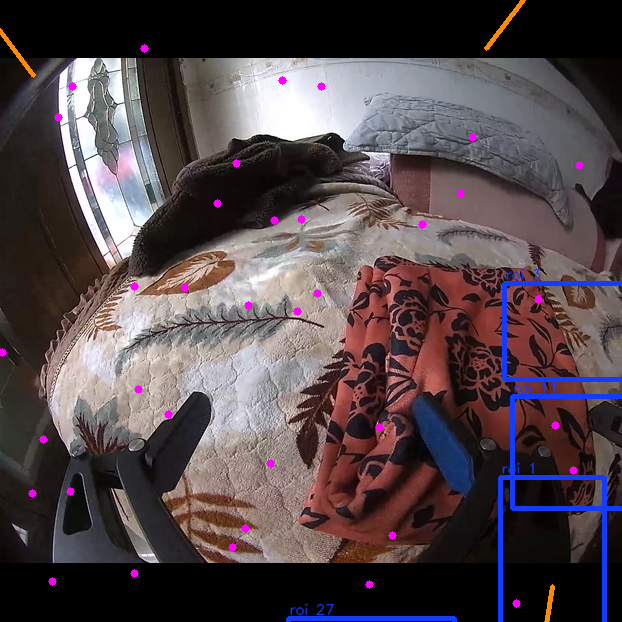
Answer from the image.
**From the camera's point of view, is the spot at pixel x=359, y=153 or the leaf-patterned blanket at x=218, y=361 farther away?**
the spot at pixel x=359, y=153

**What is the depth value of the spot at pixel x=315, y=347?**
about 0.215 metres

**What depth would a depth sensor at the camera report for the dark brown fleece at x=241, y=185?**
about 0.398 metres

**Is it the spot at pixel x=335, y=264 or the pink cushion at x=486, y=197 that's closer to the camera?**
the spot at pixel x=335, y=264

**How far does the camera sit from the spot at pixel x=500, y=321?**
about 0.174 metres

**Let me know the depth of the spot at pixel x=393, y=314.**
about 0.167 metres

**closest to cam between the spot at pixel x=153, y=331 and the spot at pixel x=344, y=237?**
the spot at pixel x=153, y=331

